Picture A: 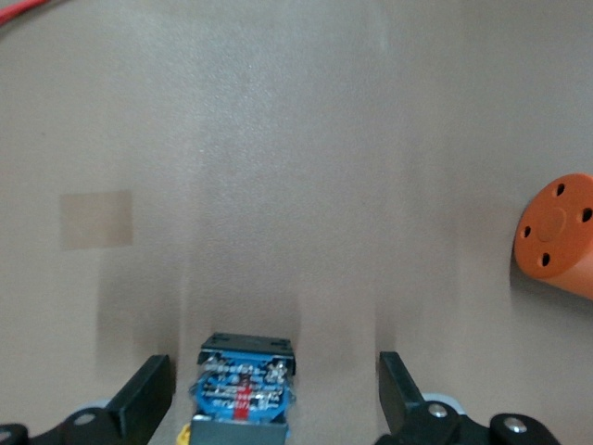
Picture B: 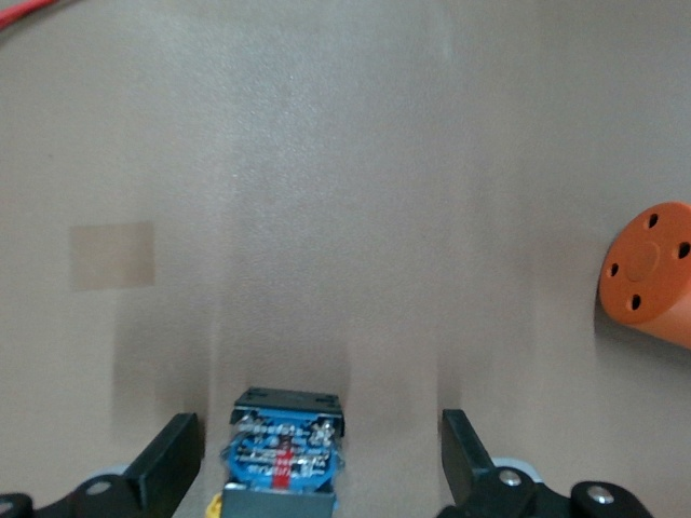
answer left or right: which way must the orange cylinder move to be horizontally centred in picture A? Left.
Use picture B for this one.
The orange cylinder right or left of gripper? Right.
